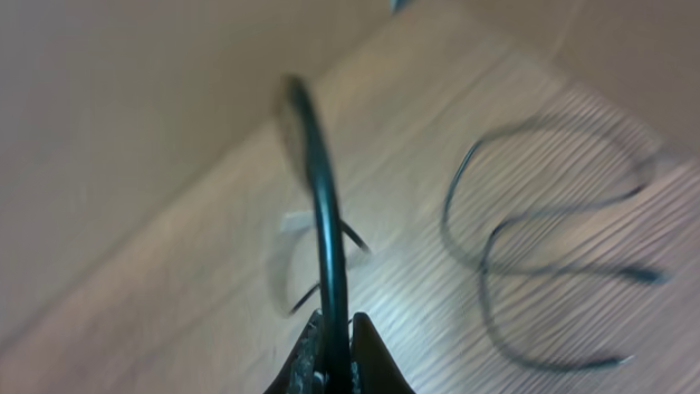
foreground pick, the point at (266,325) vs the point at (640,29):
point at (640,29)
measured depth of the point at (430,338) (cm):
40
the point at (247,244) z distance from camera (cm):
48
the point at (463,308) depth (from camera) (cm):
40
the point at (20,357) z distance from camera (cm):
50
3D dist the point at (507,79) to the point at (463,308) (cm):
30
